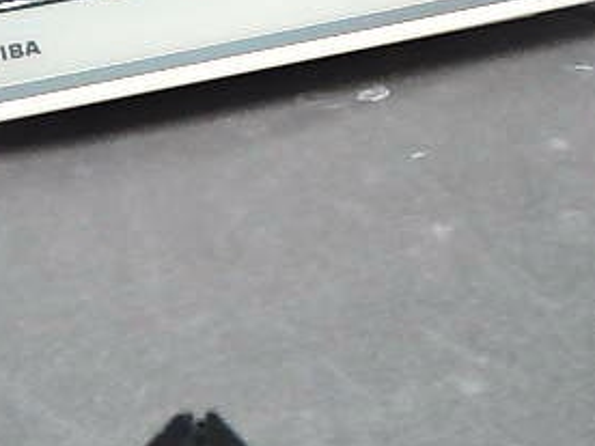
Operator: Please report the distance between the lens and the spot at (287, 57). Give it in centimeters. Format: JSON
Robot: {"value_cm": 41.7}
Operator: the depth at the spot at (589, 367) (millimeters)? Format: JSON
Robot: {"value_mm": 297}
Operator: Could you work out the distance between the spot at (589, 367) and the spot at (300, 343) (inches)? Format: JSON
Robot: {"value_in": 3.4}
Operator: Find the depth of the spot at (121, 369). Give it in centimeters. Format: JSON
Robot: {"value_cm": 30.4}
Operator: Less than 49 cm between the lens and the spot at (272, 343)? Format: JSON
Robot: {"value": true}
